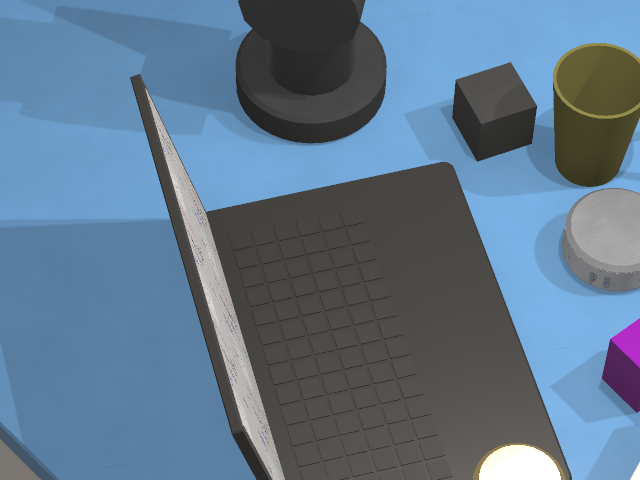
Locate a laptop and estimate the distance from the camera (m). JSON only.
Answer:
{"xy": [354, 325], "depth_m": 1.779}

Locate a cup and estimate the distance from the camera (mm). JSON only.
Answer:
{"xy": [596, 92], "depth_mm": 1865}

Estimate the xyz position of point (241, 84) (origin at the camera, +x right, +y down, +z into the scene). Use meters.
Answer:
(-0.067, -0.132, 1.895)

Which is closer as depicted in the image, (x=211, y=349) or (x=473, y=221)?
(x=211, y=349)

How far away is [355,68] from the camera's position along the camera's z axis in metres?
1.903

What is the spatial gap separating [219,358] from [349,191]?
14.05 inches

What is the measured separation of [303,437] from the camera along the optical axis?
5.635 feet

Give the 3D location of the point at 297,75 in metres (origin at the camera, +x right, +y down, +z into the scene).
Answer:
(-0.019, -0.138, 1.867)

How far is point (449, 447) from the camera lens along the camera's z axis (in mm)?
1715

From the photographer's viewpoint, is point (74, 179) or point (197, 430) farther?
point (74, 179)

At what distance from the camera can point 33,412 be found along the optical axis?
1743 millimetres

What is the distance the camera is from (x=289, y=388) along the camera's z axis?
1743 millimetres

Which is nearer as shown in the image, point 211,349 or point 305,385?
point 211,349

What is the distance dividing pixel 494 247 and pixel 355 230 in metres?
0.116

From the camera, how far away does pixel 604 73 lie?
6.062 feet

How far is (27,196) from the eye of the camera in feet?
6.117

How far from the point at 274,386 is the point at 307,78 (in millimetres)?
280

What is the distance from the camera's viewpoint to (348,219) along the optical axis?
183.8cm

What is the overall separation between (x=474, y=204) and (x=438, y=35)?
187 mm
